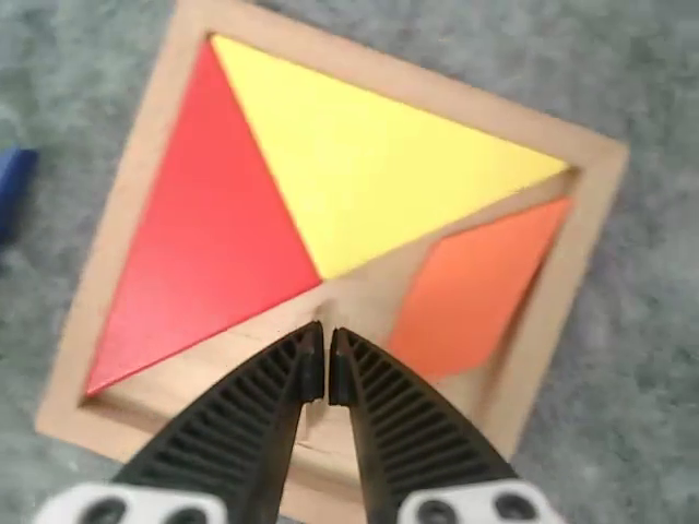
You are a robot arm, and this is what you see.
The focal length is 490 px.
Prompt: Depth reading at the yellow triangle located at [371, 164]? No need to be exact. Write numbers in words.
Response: Thirteen centimetres.

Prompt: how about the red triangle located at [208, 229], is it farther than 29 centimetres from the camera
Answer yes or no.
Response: No.

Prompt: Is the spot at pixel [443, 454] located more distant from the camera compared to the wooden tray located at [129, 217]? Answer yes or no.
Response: No.

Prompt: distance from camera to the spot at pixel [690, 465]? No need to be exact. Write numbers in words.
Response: Fourteen centimetres.

